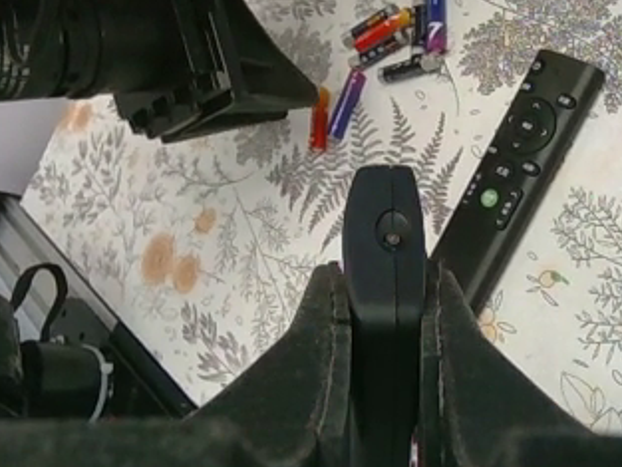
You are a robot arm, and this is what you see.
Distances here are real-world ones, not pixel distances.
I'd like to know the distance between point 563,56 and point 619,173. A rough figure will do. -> 7 centimeters
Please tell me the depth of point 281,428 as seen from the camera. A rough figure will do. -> 8 centimeters
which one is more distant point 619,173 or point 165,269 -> Point 165,269
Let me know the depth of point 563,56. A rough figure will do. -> 37 centimeters
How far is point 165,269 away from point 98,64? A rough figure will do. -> 23 centimeters
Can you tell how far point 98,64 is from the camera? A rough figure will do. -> 37 centimeters
